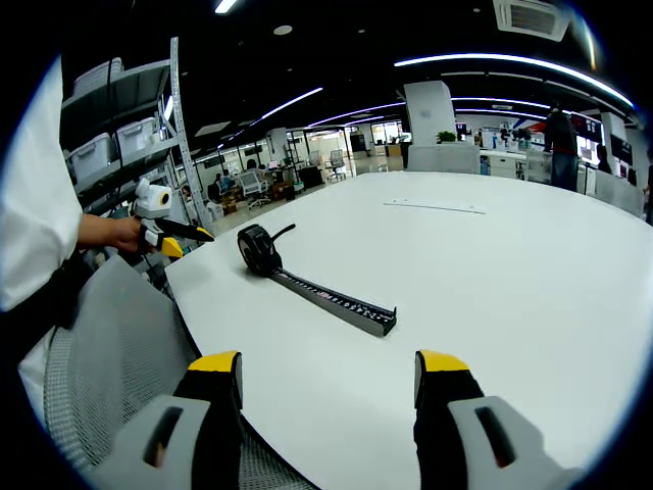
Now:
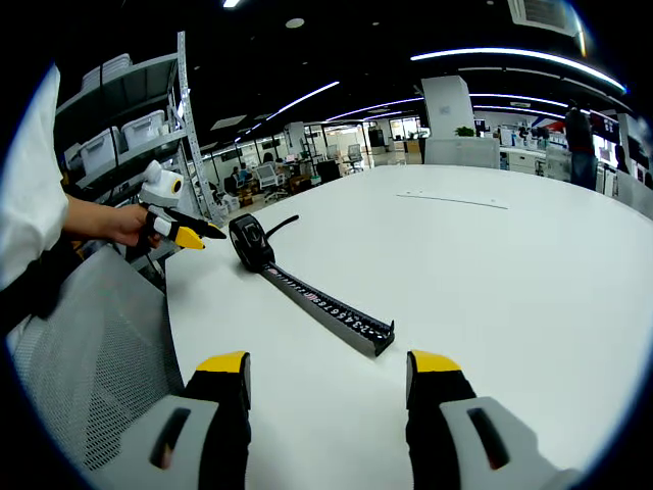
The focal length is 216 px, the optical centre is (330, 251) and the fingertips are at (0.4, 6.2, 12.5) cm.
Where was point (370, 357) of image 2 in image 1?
[379, 337]
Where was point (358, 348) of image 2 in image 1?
[368, 331]
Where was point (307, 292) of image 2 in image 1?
[319, 291]
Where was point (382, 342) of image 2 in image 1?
[388, 324]
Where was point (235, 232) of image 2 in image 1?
[245, 241]
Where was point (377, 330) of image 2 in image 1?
[383, 315]
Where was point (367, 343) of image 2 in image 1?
[376, 326]
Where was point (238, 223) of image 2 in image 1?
[248, 232]
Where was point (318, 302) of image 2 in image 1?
[331, 298]
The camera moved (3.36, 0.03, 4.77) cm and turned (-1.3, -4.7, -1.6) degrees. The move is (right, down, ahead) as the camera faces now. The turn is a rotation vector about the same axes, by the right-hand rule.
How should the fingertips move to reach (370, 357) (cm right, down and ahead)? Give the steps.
In image 1: (379, 337)
Lens distortion: small
With the camera's turn undone = (379, 337) rotated by (1.3, 4.7, 1.6) degrees = (395, 335)
Parallax in x = 395 − 370 = 25 px
Pixels from centre = 395 − 330 = 65 px
Depth = (focal length × move right − pixels from centre × move ahead) ÷ parallax = (216 × 3.36 − 65 × 4.77) ÷ 25 = (725.76 − 310.05) ÷ 25 = 415.71 ÷ 25 = 16.6 cm
Right of the camera ≈ 3.5 cm
Down from the camera ≈ 9.0 cm
From the fingertips = (right, down, depth) − fingertips = (3.5, 9.0, 16.6) − (0.4, 6.2, 12.5) = (3.1, 2.8, 4.1) cm
If I closed now, would that point be between the fingertips? no
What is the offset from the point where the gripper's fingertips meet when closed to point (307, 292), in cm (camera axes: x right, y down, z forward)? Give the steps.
In image 1: (319, 291)
Lens distortion: small
With the camera's turn undone = (319, 291) rotated by (1.3, 4.7, 1.6) degrees = (336, 286)
Parallax in x = 336 − 307 = 29 px
Pixels from centre = 336 − 330 = 6 px
Depth = (focal length × move right − pixels from centre × move ahead) ÷ parallax = (216 × 3.36 − 6 × 4.77) ÷ 29 = (725.76 − 28.62) ÷ 29 = 697.14 ÷ 29 = 24.0 cm
Right of the camera = (x − centre x) × depth ÷ focal length = (307 − 330) × 24.0 ÷ 216 = -2.6 cm
Down from the camera = (y − centre y) × depth ÷ focal length = (292 − 251) × 24.0 ÷ 216 = 4.6 cm
From the fingertips = (right, down, depth) − fingertips = (-2.6, 4.6, 24.0) − (0.4, 6.2, 12.5) = (-3.0, -1.6, 11.5) cm
If I closed now, would that point be between the fingertips? no
